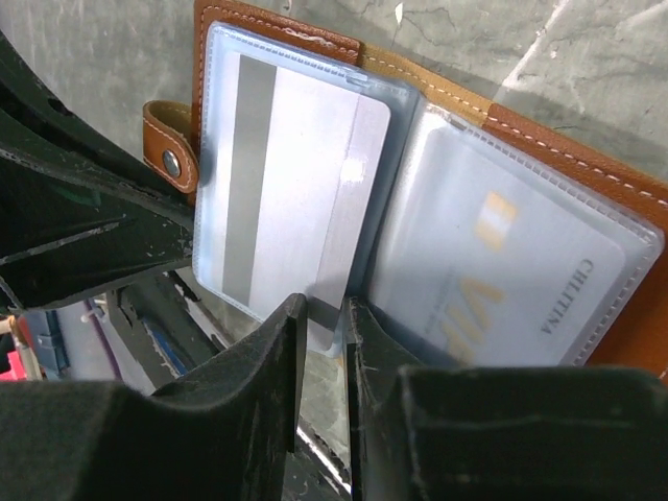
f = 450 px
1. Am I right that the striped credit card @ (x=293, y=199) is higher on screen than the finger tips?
yes
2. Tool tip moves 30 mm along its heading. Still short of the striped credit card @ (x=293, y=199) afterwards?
no
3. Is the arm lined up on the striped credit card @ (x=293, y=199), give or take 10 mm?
no
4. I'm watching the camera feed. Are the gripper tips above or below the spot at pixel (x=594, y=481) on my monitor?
above
